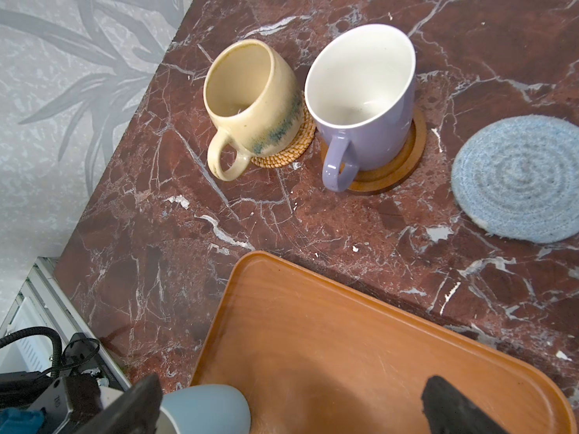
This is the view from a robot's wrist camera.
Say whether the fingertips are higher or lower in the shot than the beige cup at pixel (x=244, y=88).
lower
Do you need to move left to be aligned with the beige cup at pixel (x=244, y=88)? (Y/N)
Y
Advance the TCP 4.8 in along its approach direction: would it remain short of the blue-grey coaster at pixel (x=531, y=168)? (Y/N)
Y
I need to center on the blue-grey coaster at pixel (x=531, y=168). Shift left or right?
right
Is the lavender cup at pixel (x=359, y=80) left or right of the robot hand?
right
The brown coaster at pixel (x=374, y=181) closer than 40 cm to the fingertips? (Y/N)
Y
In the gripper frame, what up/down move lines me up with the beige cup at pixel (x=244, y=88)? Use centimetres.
up 9.2
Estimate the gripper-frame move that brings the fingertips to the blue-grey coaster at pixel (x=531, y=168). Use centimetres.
right 21.0 / up 3.4 / forward 16.1
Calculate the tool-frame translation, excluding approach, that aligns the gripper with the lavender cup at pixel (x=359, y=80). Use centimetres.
right 7.2 / up 9.8
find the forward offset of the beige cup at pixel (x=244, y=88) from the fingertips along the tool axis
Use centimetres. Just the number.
29.7
